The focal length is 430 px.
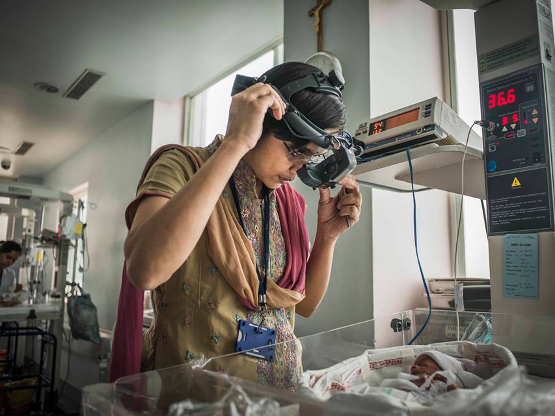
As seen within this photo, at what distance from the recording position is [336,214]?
1.17 metres

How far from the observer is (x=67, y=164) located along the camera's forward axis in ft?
20.9

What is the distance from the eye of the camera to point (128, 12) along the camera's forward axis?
9.35 feet

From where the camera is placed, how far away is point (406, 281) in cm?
197

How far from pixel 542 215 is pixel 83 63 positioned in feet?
11.8

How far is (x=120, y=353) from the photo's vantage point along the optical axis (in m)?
0.95

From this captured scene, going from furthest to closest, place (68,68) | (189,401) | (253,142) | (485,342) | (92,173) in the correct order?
(92,173)
(68,68)
(485,342)
(253,142)
(189,401)

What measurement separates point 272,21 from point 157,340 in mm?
2598

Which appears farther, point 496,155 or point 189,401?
point 496,155

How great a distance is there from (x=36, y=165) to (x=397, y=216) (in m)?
6.57

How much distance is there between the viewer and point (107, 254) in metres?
4.55

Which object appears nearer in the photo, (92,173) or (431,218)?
(431,218)

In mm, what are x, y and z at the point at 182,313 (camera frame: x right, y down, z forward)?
(-196, 218, 887)

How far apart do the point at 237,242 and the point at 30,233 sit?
5.17 metres

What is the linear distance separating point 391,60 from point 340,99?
47.6 inches

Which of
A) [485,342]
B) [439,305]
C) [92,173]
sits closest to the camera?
[485,342]

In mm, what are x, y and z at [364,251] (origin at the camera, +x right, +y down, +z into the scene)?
(387, 195, 1882)

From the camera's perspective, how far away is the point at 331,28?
7.20ft

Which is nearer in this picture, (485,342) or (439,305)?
(485,342)

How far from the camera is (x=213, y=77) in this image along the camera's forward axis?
384cm

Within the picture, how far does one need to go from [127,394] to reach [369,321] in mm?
674

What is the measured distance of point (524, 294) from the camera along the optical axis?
998mm

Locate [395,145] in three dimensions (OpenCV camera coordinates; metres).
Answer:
(0.32, -0.17, 1.15)
